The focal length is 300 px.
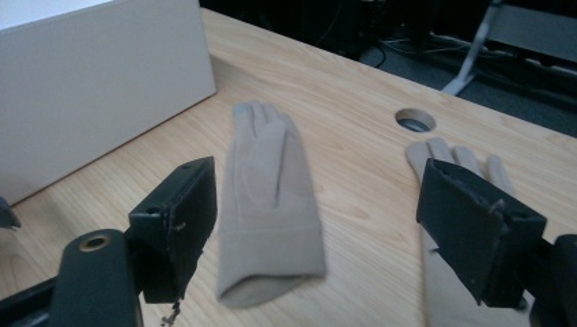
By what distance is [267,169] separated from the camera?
292mm

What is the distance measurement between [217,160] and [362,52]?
1.657 meters

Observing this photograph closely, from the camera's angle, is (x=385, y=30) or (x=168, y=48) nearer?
(x=168, y=48)

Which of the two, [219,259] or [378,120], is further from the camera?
[378,120]

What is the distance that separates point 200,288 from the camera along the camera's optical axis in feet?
0.744

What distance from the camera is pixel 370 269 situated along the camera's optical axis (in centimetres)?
23.6

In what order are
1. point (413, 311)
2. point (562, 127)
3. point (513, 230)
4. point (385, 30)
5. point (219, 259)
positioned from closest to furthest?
point (513, 230), point (413, 311), point (219, 259), point (562, 127), point (385, 30)

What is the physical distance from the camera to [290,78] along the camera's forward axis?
0.440 metres

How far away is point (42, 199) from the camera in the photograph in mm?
284

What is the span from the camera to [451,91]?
4.724 ft

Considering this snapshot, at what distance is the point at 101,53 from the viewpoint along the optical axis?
0.906 ft

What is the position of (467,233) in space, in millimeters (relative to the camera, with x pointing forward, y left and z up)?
(75, -46, -18)

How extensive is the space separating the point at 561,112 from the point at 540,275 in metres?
1.806

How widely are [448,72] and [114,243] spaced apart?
1.876m

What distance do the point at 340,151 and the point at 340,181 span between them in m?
0.044

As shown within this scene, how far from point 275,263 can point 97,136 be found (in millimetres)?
233

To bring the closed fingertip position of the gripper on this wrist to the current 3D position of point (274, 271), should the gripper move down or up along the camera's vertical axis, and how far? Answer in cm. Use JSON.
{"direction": "down", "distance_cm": 7.5}

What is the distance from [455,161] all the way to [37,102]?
0.404m

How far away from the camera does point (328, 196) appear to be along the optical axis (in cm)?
28.7

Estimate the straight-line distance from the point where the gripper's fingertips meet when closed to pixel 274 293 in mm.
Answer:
143

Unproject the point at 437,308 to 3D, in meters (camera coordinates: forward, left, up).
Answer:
(0.204, -0.104, -0.101)

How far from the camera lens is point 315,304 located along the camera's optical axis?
21.8cm

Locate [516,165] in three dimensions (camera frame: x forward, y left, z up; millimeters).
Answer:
(315, -245, -3)

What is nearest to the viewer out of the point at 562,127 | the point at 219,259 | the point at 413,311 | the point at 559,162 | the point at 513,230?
the point at 513,230

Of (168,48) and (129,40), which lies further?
(168,48)

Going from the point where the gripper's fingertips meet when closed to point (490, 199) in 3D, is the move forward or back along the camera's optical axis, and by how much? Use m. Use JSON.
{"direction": "back", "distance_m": 0.042}

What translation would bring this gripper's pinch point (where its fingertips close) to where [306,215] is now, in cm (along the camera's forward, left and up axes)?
(14.5, -0.8, -3.9)
